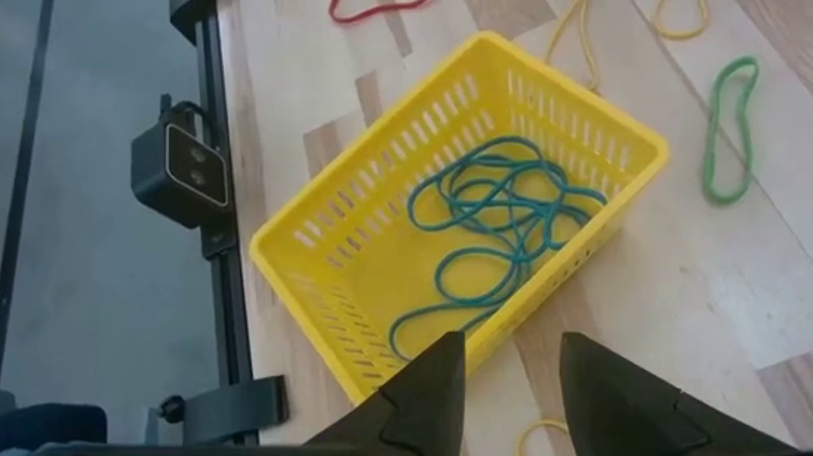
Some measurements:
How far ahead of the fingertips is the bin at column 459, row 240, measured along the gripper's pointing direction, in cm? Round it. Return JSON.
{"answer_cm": 14}
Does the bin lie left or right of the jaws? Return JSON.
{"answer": "left"}
